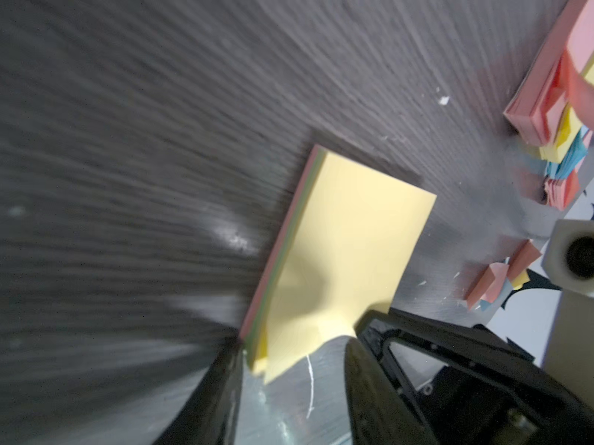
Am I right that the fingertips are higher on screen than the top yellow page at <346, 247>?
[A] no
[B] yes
A
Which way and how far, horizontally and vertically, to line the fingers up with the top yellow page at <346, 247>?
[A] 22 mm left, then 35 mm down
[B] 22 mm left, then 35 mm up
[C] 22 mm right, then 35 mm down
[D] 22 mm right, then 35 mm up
D
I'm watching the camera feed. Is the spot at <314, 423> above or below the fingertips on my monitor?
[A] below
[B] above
A
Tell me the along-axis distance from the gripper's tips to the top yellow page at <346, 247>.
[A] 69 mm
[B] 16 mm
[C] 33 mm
B
